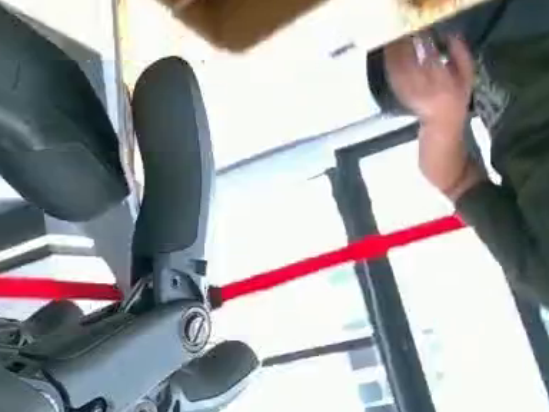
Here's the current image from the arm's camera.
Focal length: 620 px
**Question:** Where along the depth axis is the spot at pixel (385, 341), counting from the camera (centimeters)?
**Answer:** 321.7 centimeters

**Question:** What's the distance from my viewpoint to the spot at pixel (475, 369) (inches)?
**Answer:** 123.2 inches

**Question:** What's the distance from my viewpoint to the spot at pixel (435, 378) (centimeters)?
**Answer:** 315.7 centimeters

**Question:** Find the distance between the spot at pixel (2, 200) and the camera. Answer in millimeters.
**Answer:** 2944 millimeters

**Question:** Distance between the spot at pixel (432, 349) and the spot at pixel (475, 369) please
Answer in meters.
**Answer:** 0.199 meters

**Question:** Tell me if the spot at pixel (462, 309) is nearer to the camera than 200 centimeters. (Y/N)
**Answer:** N

